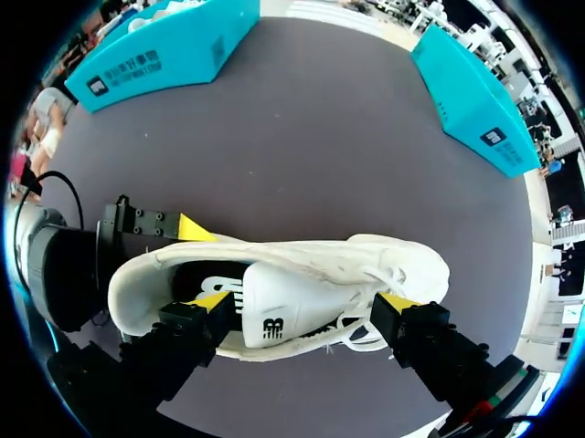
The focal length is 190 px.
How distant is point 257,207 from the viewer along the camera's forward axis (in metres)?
0.19

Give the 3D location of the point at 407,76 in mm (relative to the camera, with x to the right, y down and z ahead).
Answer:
(219, -319, 277)

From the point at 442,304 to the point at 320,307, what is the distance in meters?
0.23

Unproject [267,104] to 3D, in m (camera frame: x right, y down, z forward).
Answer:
(-0.050, -0.157, 0.213)

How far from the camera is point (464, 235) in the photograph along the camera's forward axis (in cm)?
23.7

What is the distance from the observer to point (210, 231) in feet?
0.60

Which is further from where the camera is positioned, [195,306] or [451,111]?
[451,111]

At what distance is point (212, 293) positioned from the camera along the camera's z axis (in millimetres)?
137

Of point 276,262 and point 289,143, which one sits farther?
point 289,143

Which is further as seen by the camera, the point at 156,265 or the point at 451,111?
the point at 451,111

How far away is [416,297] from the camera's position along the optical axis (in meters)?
0.14

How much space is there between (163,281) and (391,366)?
0.28 meters

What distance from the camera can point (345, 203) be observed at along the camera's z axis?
8.21 inches

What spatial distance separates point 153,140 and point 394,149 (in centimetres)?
33.5

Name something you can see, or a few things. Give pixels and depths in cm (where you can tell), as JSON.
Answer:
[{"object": "laces", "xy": [385, 279]}, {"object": "tongue", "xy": [273, 315], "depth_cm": 9.4}]

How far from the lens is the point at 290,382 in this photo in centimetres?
16.9

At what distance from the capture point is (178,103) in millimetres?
195

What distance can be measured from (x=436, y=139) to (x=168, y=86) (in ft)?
1.52
